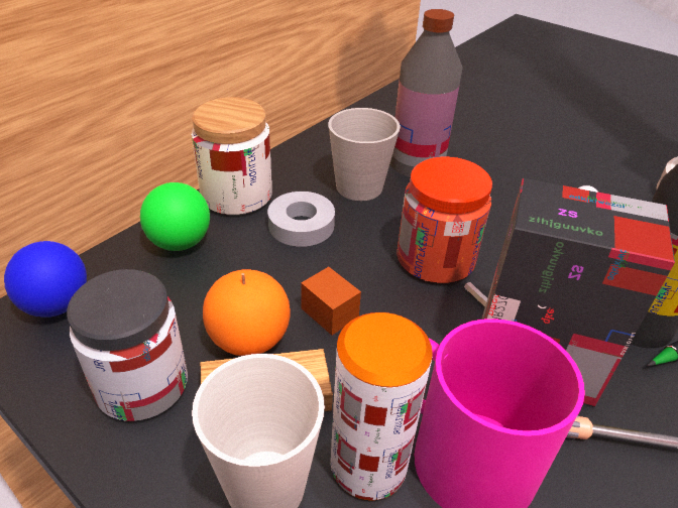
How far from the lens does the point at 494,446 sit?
1.101 feet

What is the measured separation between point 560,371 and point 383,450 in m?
0.120

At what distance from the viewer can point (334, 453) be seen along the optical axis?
39.0cm

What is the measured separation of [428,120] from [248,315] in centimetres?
32.0

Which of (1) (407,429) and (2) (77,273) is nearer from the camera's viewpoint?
(1) (407,429)

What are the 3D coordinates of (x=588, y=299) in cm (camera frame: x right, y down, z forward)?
(16.5, 3.0, 40.4)

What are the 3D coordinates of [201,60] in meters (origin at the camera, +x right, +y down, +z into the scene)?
(-0.201, -0.281, 0.854)

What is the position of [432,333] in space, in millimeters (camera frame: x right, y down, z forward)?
(80, 68, 517)

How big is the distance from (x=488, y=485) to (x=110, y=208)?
672 mm

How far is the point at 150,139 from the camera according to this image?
0.846 metres

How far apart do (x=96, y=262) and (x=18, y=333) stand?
10.0 centimetres

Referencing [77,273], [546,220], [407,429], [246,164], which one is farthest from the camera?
[246,164]

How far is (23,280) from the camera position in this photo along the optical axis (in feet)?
1.533

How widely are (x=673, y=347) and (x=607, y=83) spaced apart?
1.740 feet

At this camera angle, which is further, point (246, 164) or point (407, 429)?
point (246, 164)

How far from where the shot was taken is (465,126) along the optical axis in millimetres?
789

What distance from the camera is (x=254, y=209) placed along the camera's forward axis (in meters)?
0.627

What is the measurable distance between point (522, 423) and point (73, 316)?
31.9 cm

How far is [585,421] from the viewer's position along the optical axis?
0.438m

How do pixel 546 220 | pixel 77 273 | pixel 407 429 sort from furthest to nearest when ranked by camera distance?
pixel 77 273 > pixel 546 220 > pixel 407 429

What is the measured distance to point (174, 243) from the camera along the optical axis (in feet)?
1.808

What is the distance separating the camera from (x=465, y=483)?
0.369 meters
